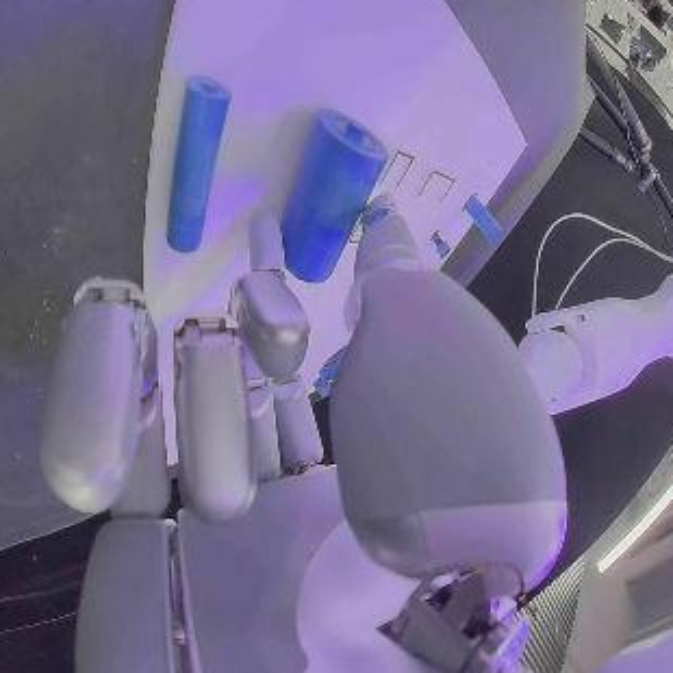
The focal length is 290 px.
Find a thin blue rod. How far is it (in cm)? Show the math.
Pixel: (198, 163)
Opposite edges: (181, 250), (210, 79)
Apparent size = sqrt((210 - 181)^2 + (250 - 79)^2) = 173 px
Physical size ≈ 4.8 cm
Distance from the camera = focal length * physical size / apparent size = 290 * 4.8 / 173 = 8.0 cm
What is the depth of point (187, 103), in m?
0.073
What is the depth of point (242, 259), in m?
0.147
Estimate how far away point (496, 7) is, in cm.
12.6
